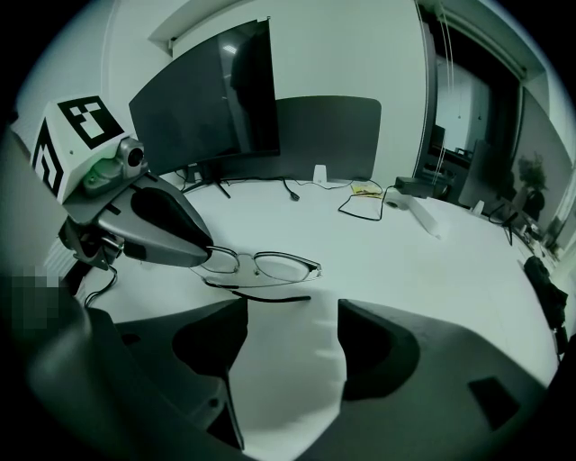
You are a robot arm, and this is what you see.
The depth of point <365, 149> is 333 millimeters.
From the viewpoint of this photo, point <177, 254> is 97 millimeters away.
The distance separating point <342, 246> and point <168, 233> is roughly 214 millimeters.
